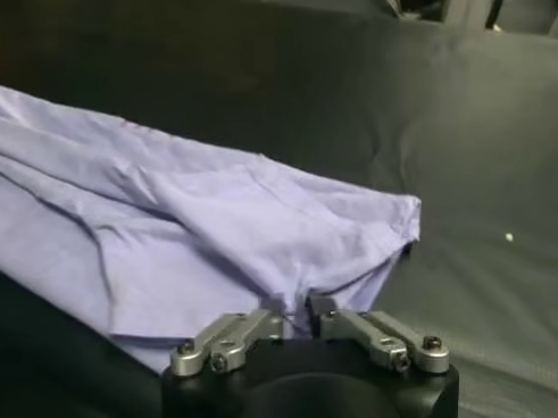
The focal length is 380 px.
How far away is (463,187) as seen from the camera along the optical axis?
33.3 cm

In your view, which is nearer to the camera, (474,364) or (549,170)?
(474,364)

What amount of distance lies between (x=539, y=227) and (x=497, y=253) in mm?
48

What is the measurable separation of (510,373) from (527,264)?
0.296ft

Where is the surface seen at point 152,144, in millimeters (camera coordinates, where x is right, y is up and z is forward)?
(-118, 60, 351)

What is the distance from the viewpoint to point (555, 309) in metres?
0.256

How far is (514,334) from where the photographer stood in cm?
24.6

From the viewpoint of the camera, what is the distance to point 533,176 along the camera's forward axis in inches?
13.31

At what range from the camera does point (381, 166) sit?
1.162 ft

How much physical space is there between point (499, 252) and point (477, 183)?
75mm

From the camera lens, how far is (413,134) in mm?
383

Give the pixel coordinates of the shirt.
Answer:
(174,228)

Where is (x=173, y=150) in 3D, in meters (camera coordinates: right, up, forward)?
(-0.098, 0.054, 0.347)

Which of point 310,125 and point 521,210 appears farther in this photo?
point 310,125

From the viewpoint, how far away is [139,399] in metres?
0.253

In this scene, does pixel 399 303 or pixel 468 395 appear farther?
pixel 399 303

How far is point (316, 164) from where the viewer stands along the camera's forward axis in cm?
36.0

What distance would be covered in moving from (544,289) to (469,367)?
0.089 metres
